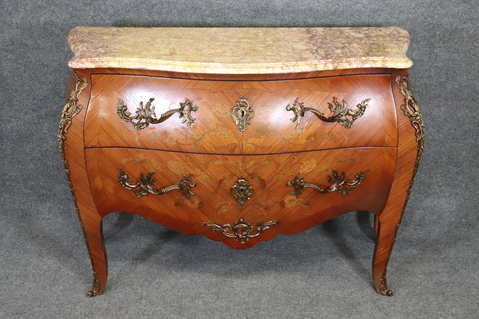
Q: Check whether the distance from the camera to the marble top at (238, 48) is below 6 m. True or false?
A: True.
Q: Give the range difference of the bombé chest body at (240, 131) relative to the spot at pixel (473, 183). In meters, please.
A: -0.86
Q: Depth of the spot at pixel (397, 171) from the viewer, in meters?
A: 2.43
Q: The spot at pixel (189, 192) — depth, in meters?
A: 2.47
